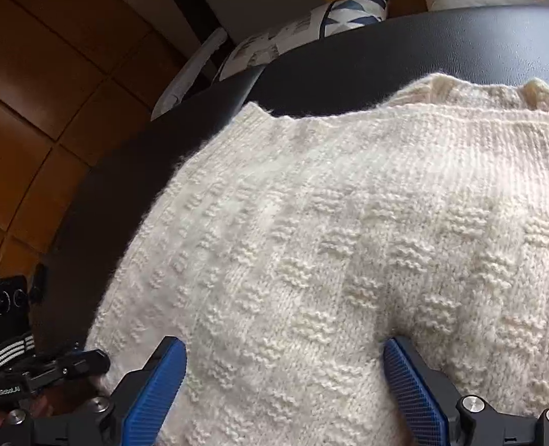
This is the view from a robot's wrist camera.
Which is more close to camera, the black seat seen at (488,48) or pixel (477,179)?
pixel (477,179)
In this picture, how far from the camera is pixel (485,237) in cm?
9.7 cm
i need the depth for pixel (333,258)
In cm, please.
13.9 cm
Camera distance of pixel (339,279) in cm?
13.3 cm
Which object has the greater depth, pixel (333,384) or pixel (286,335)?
pixel (286,335)
